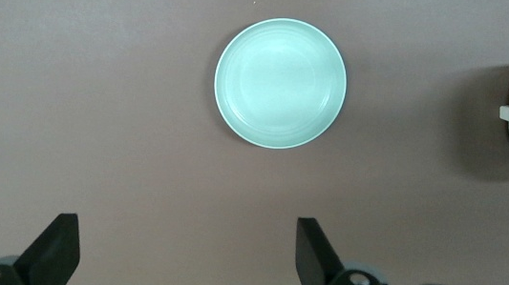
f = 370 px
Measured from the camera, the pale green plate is 0.536 meters away.
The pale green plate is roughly 0.184 meters across.
